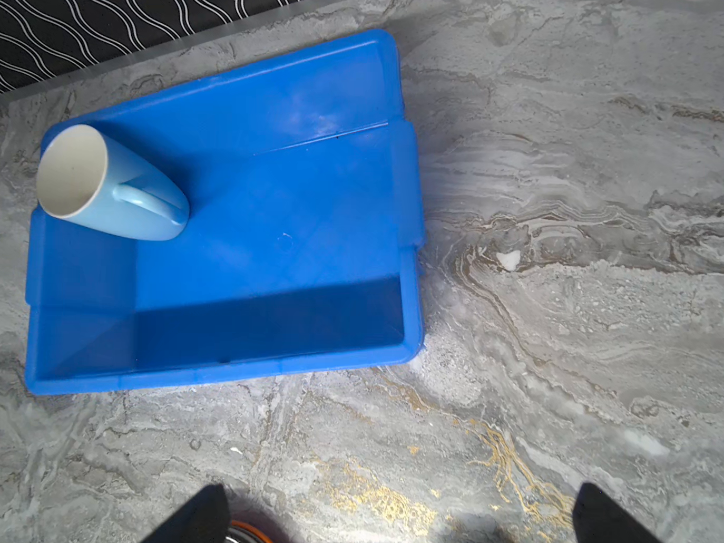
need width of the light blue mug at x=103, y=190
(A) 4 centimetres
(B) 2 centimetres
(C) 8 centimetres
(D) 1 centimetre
(C)
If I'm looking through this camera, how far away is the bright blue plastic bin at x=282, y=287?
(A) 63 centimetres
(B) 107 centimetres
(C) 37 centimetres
(C)
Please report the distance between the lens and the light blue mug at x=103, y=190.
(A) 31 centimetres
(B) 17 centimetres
(A)
